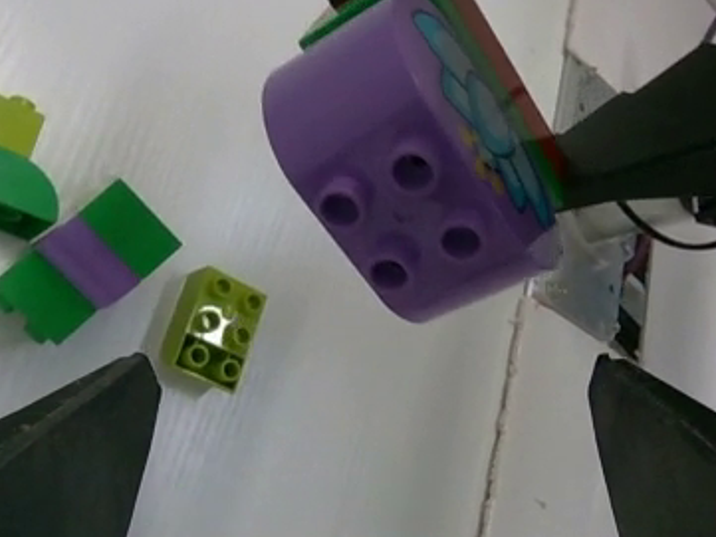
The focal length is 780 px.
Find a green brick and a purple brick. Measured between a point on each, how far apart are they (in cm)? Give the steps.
Green brick: at (121, 218), depth ≈ 26.7 cm
Purple brick: at (393, 143), depth ≈ 13.7 cm
Difference across the image ≈ 9.6 cm
Depth difference = 26.7 - 13.7 = 13.0 cm
Straight-line distance = √(difference across the image² + depth difference²) = √(9.6² + 13.0²) = 16.2 cm
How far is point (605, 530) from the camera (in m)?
0.506
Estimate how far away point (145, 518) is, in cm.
31.5
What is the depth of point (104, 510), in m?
0.125
